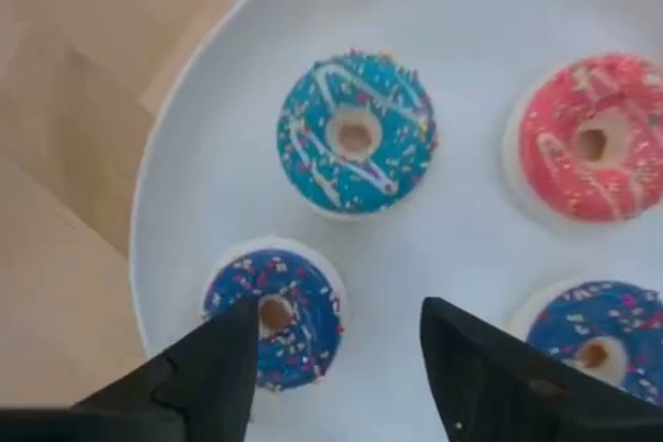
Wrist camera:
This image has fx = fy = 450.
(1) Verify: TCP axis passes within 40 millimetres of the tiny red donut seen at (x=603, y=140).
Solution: no
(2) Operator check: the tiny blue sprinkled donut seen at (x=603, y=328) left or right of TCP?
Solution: right
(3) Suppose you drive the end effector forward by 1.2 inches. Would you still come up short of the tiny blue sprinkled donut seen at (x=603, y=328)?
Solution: no
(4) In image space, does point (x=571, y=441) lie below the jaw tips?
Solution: yes
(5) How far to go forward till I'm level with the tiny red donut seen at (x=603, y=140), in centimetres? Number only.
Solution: 3
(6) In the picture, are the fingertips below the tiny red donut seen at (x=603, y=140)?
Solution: yes
